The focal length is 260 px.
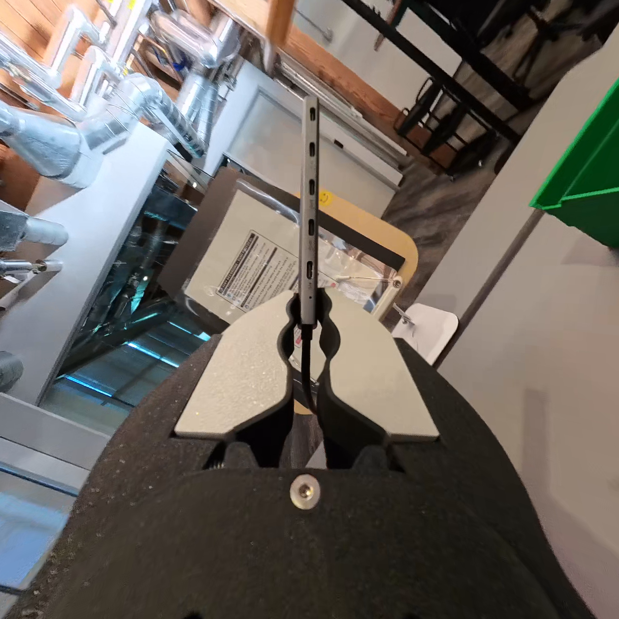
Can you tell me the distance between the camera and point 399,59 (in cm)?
413.6

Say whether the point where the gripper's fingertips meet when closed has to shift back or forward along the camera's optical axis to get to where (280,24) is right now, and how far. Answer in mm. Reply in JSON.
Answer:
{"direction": "forward", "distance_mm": 2557}

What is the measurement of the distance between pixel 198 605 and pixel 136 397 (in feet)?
16.292

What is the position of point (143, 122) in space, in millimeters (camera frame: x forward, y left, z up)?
(2796, 1782, 2011)

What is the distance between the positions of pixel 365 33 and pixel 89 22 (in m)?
3.960

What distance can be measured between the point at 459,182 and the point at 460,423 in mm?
2848

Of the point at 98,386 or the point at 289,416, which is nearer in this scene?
the point at 289,416

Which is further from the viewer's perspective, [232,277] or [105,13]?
[105,13]

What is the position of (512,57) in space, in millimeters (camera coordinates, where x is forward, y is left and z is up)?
(2638, -2062, 2563)

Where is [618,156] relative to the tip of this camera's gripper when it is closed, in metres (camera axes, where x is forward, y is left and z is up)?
(0.133, -0.330, 0.154)

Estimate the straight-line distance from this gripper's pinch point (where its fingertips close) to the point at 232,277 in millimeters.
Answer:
336

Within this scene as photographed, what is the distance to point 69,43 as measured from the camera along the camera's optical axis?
1841 mm

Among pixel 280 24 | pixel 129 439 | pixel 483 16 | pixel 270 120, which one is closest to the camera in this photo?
pixel 129 439

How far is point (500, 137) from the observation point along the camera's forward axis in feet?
6.746

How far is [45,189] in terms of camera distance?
2300mm

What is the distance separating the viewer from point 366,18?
54.83 inches

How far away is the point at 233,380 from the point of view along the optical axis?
0.251ft

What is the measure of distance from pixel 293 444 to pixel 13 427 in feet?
8.865

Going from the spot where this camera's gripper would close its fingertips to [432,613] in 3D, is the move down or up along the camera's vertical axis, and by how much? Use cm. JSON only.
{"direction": "down", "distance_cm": 5.2}

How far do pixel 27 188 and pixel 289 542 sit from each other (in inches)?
139.75

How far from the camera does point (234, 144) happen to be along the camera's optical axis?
3635 mm

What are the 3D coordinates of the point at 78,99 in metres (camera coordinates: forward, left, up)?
(1.905, 1.696, 1.540)

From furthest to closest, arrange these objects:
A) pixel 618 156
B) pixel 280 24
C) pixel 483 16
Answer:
pixel 280 24
pixel 483 16
pixel 618 156

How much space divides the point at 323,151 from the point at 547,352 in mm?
4233

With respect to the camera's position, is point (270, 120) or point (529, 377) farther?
point (270, 120)

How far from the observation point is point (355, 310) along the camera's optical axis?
0.109 metres

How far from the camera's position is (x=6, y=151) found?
222.8 centimetres
